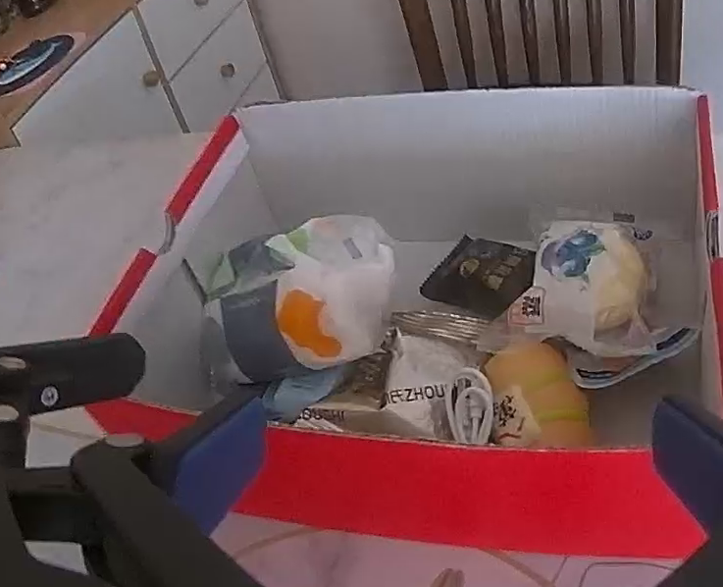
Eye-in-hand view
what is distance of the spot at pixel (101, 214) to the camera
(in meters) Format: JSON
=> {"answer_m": 0.610}
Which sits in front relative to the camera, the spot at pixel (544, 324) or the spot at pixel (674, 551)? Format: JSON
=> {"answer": "spot at pixel (674, 551)"}
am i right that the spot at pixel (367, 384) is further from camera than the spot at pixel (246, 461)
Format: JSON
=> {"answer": true}
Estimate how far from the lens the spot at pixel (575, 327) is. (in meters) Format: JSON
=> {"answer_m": 0.325}
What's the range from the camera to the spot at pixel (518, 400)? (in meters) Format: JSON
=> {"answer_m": 0.319}
